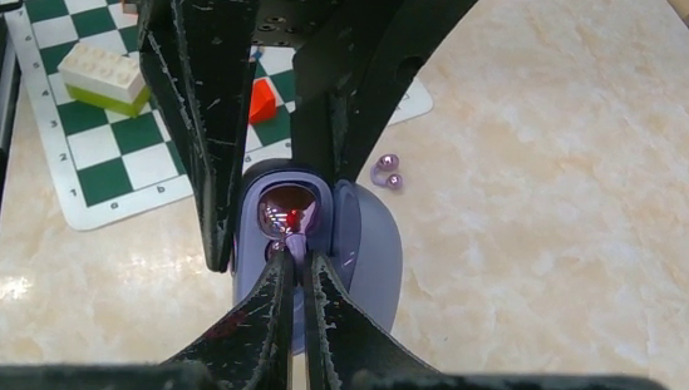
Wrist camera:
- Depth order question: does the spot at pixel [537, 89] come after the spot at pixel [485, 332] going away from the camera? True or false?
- true
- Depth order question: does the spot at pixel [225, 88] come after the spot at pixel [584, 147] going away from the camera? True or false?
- false
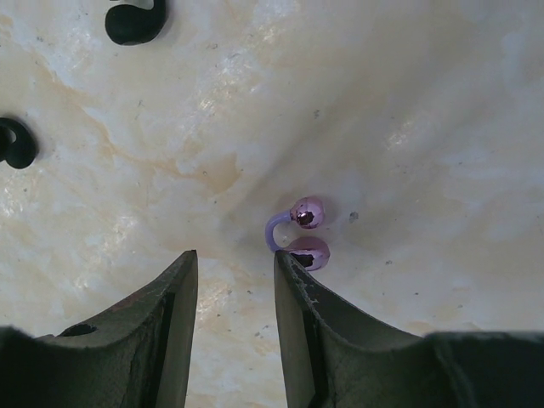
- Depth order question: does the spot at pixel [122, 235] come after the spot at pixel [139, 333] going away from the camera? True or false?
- true
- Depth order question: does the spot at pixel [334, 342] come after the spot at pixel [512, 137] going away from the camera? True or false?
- false
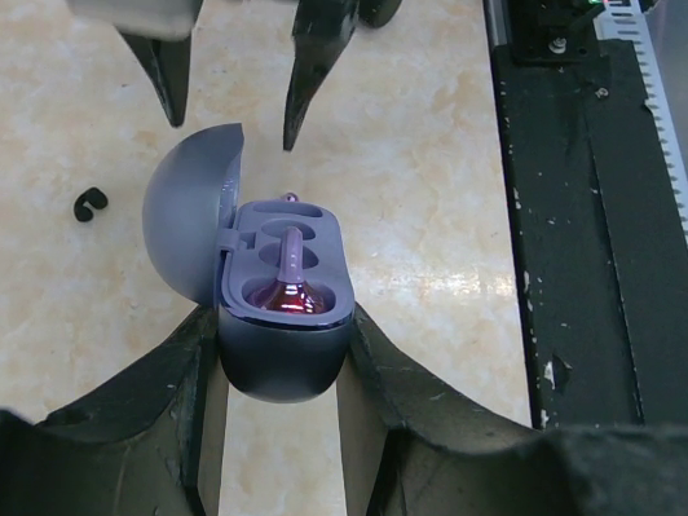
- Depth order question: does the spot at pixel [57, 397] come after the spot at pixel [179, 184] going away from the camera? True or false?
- true
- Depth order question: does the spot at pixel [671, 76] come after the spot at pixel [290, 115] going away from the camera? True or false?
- true
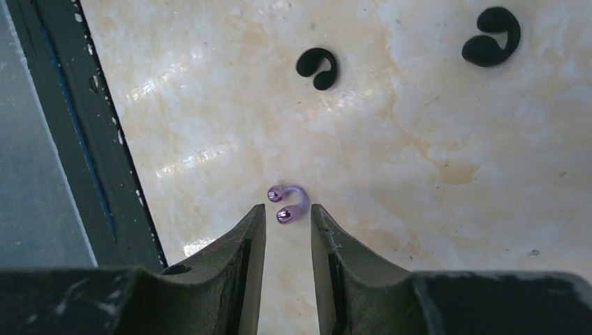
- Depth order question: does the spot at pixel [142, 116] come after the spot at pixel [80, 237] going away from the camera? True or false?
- false
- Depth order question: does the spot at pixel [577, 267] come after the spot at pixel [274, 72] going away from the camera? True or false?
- false
